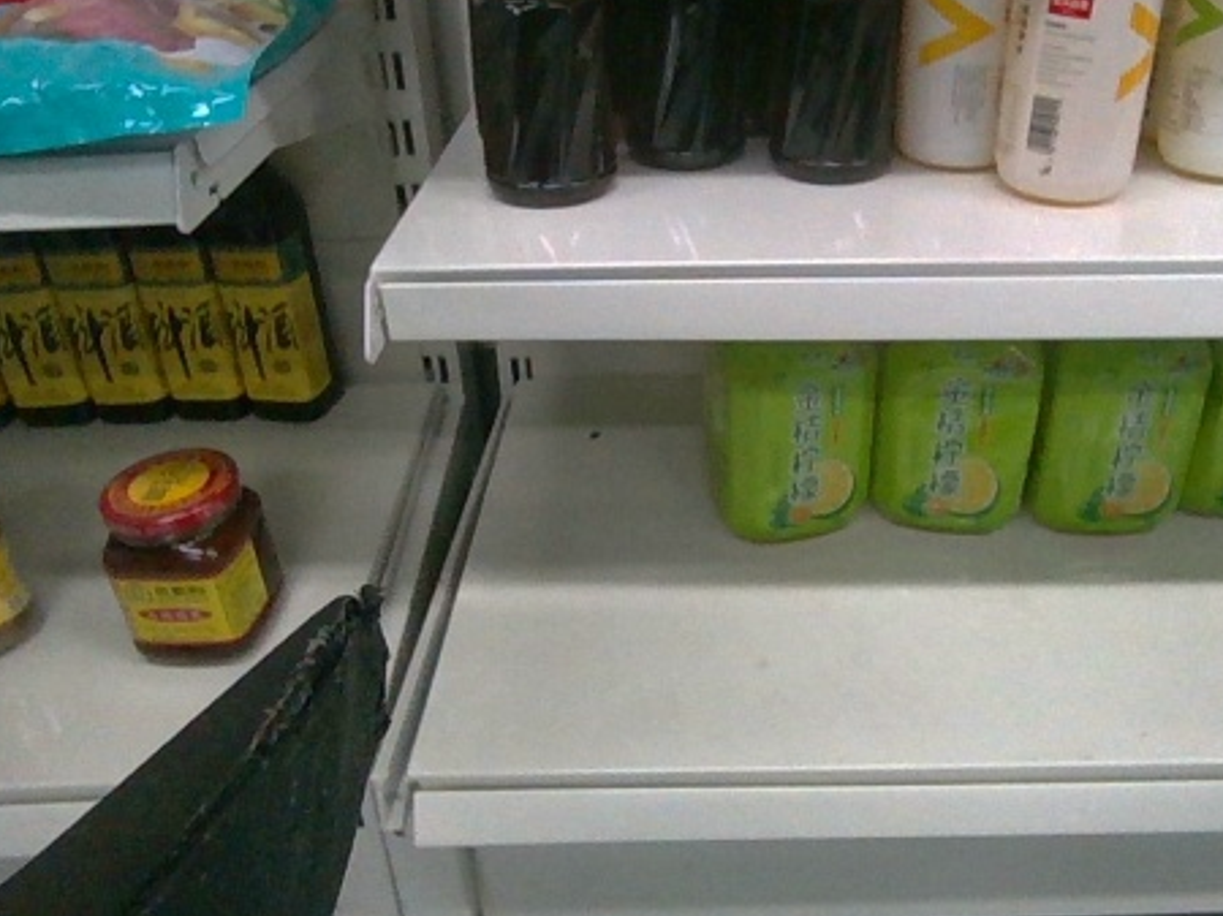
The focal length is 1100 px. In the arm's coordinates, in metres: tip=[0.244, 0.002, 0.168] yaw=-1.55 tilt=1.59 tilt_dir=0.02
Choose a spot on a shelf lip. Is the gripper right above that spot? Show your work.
Shelf lip: at (137, 180)
Spot straight below the gripper: below the picture
Offset right in the picture ~ -0.240 m
Offset up in the picture ~ 0.342 m
Picture right, in the arm's axes = (cos(yaw), sin(yaw)) = (cos(-1.55), sin(-1.55)) = (0.021, -1.000)
Picture up, in the arm's axes = (-sin(yaw), cos(yaw)) = (1.000, 0.021)
Move = offset right * picture right + offset up * picture up = -0.240 * (0.021, -1.000) + 0.342 * (1.000, 0.021) = (0.337, 0.247) m
Goal = tip + move = (0.244, 0.002) + (0.337, 0.247) = (0.581, 0.249) m
Length of the move = sqrt(0.337**2 + 0.247**2) = 0.418 m
Lined up (within 0.02 m)? 0.418 >= 0.02, so no
